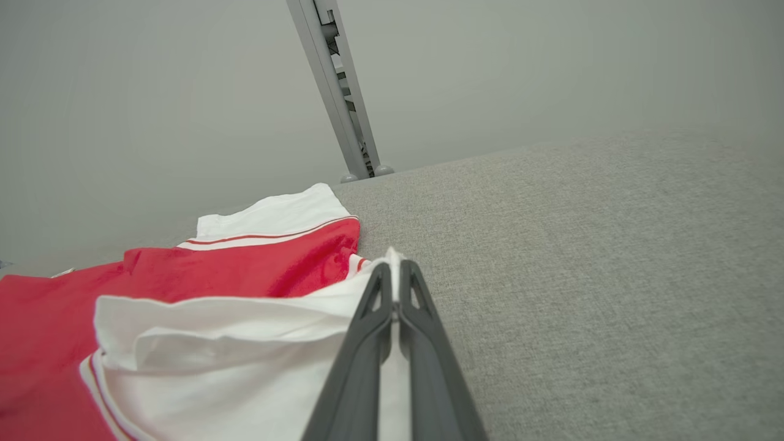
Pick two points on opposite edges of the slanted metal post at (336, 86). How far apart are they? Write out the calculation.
Real size ≈ 6.8 cm
Edges: (319, 92), (357, 80)
Size in the image = √((357 - 319)² + (92 - 80)²) = 40 px
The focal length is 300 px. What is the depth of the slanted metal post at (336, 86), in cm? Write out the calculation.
Depth = focal length · real size / size in the image = 300 · 6.8 / 40 = 51.0 cm
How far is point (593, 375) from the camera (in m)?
0.126
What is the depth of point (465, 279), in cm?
17.8
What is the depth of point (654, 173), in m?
0.225
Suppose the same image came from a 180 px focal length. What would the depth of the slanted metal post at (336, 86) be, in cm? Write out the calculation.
Depth = focal length · real size / size in the image = 180 · 6.8 / 40 = 30.6 cm
